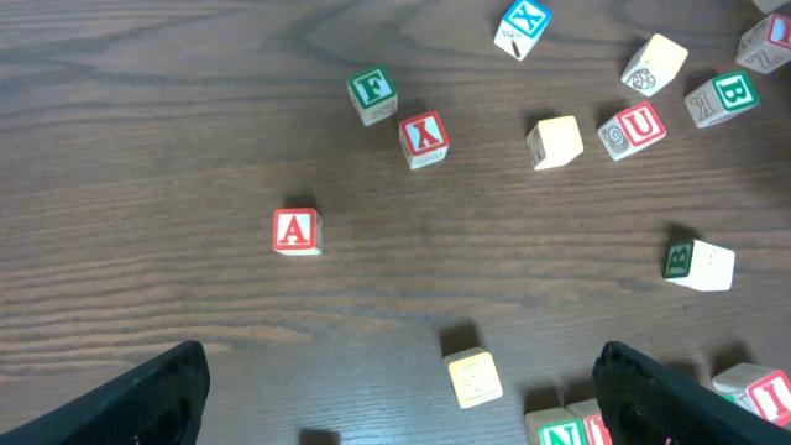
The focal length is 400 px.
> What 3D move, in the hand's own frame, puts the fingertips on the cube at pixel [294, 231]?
73 mm to the left, 60 mm down and 184 mm forward
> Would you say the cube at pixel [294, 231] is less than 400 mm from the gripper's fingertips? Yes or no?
Yes
